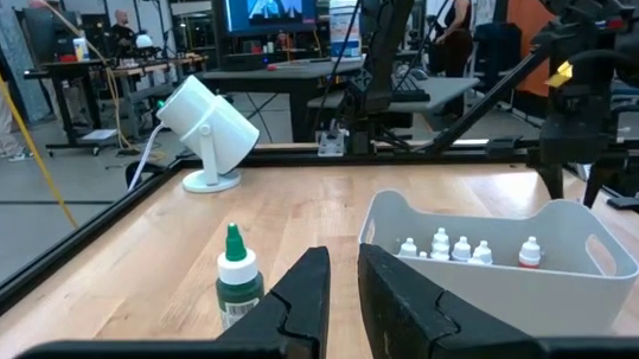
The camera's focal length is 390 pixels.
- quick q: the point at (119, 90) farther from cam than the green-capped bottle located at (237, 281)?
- Yes.
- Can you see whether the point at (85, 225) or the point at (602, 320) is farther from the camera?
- The point at (85, 225).
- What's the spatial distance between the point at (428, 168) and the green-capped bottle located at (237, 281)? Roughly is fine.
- Around 524 mm.
